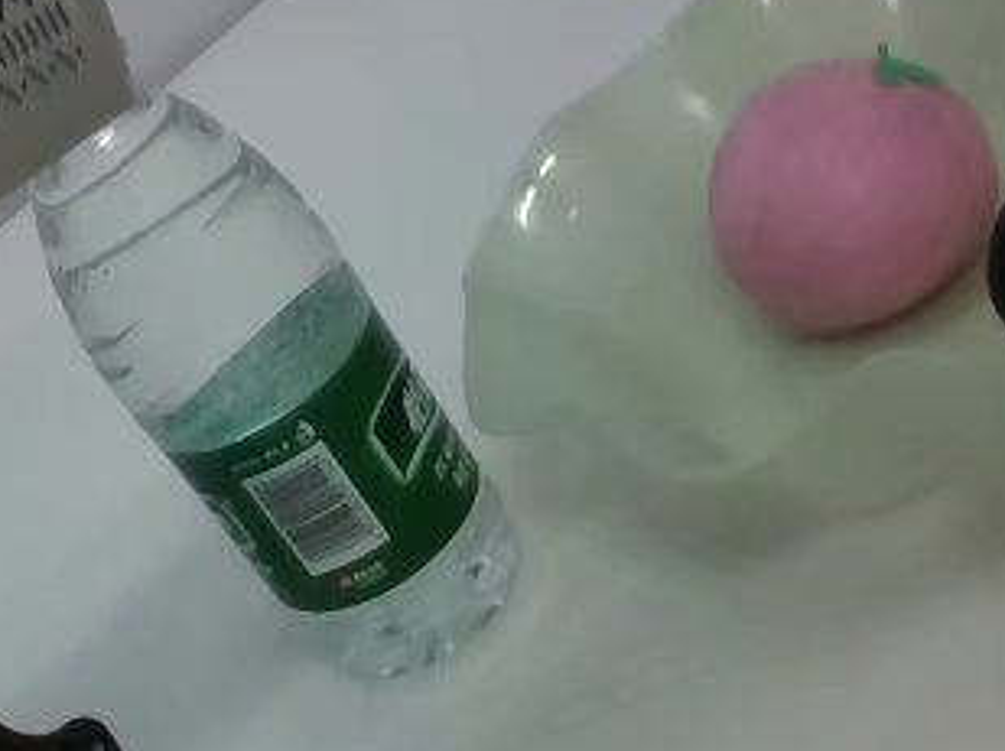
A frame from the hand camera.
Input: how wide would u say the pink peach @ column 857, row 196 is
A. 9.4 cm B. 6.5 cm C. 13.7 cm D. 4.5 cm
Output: B
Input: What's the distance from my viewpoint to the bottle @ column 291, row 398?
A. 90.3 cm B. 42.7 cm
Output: B
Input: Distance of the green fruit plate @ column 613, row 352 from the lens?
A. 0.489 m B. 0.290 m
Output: A
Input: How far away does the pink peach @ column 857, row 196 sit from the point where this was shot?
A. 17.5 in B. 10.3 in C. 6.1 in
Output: A
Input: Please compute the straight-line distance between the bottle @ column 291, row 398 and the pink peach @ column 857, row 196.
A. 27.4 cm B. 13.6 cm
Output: B
